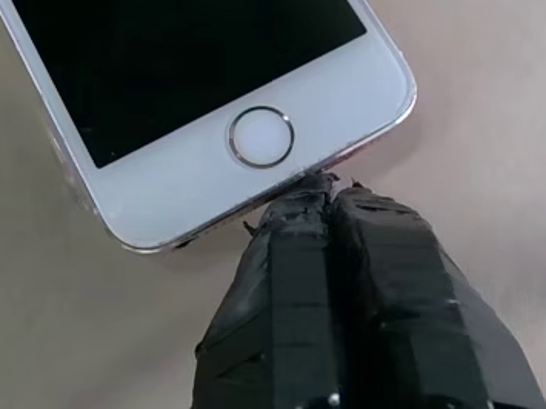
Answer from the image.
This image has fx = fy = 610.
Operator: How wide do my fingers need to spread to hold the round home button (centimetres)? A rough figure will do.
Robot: 1 cm
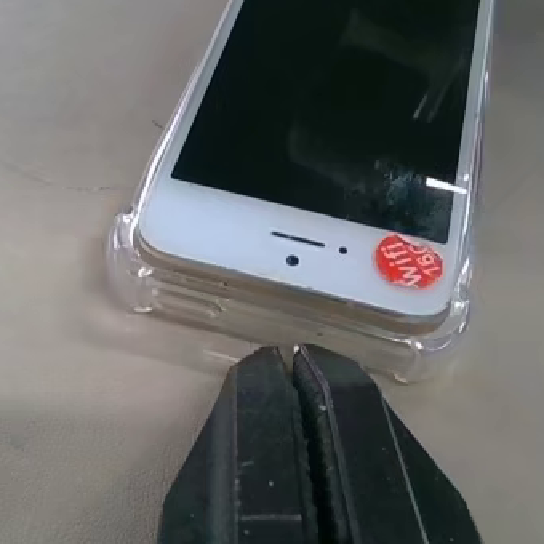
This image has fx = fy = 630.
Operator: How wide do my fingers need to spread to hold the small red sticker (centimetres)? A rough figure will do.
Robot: 1 cm
